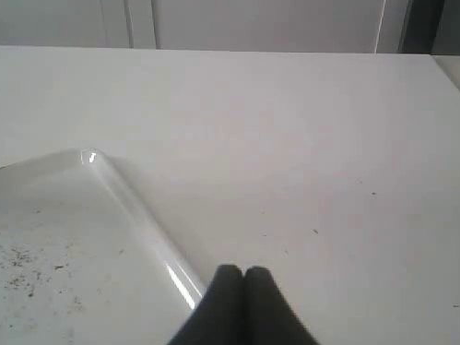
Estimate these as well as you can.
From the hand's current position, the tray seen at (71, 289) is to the left.
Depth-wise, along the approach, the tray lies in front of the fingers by seventeen centimetres.
